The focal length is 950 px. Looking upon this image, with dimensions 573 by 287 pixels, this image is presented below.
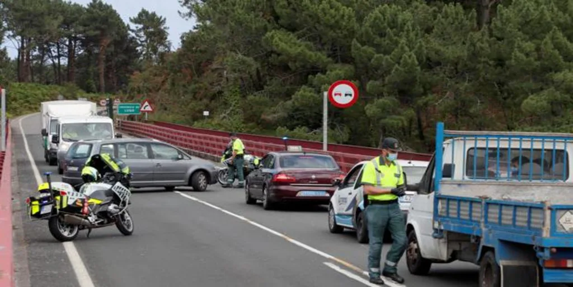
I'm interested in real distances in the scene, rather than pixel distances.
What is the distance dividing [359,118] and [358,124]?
645 mm

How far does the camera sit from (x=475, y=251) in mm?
10289

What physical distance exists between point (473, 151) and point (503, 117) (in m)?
42.4

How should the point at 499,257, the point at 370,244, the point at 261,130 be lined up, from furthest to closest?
the point at 261,130
the point at 370,244
the point at 499,257

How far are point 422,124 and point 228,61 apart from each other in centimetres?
1395

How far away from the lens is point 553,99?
43.5m

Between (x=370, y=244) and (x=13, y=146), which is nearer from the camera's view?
(x=370, y=244)

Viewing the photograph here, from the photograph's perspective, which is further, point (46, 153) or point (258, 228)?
point (46, 153)

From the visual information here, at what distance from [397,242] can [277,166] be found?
34.8ft

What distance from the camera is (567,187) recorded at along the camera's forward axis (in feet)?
33.0

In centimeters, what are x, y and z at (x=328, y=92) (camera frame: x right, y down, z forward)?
(126, -151, 2833)

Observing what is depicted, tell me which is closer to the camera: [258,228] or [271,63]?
[258,228]

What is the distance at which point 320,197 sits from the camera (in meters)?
21.0

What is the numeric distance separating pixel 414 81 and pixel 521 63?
660 cm

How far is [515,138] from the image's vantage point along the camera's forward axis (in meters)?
10.7

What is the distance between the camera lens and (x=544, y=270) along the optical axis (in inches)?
334

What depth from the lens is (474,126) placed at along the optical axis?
171 feet

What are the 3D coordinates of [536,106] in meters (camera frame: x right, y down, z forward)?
(11.37, -1.69, 43.19)

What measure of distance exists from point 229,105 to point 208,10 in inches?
361

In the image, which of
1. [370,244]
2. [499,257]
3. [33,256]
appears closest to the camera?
[499,257]

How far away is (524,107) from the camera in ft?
144

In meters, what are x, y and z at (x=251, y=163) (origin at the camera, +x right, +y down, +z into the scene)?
(-1.12, 0.64, 30.52)

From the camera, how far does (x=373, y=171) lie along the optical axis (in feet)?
36.6
